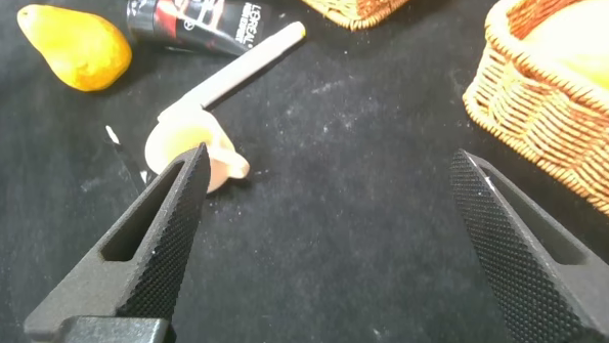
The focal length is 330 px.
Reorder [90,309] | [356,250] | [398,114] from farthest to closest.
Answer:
[398,114]
[356,250]
[90,309]

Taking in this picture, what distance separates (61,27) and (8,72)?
17.3 centimetres

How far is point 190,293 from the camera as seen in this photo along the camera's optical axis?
0.218 meters

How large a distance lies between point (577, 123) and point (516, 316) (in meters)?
0.132

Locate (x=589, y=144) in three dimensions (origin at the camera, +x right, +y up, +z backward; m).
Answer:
(0.148, 0.014, -0.171)

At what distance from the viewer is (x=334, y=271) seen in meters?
0.205

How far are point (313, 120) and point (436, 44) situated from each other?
0.120 m

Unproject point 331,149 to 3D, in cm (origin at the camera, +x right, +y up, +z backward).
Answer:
(2.0, 1.6, -24.7)

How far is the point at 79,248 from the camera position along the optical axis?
9.87 inches

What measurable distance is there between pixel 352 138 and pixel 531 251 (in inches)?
6.84

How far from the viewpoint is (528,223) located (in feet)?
0.307

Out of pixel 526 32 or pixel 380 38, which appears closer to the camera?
pixel 526 32

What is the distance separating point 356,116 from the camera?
0.840 ft

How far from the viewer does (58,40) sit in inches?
11.44

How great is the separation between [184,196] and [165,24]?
10.65 inches

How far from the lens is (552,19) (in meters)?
0.177

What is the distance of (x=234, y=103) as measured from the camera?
29.0 centimetres

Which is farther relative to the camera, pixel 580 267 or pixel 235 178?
pixel 235 178

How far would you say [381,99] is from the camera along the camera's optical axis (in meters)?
0.259

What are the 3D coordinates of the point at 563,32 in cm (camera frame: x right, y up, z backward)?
(13.1, 7.1, -16.7)

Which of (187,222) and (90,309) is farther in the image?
(187,222)

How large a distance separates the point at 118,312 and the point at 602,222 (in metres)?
0.238

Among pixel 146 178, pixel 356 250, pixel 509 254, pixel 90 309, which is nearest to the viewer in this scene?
pixel 90 309
